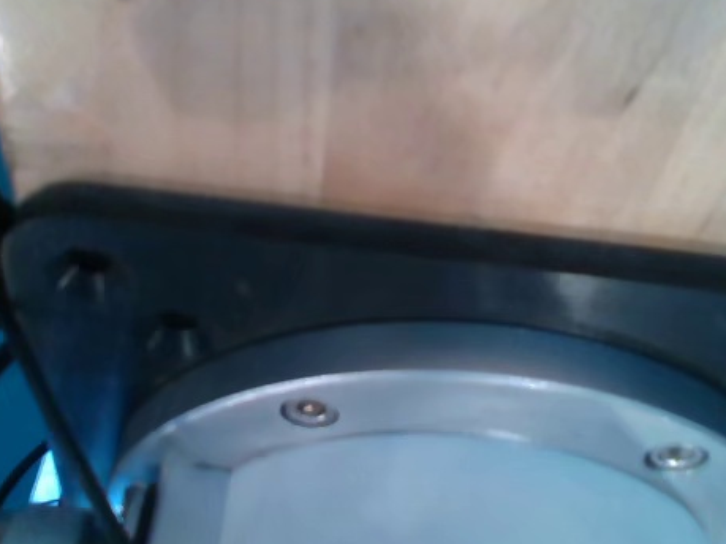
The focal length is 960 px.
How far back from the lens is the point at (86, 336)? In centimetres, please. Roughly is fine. 15 cm.
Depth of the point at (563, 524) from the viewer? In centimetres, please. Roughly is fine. 13 cm.
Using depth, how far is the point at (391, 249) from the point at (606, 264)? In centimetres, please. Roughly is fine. 3 cm.
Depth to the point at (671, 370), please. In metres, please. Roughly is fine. 0.14 m.
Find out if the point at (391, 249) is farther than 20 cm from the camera No.
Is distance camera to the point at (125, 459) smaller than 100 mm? No.
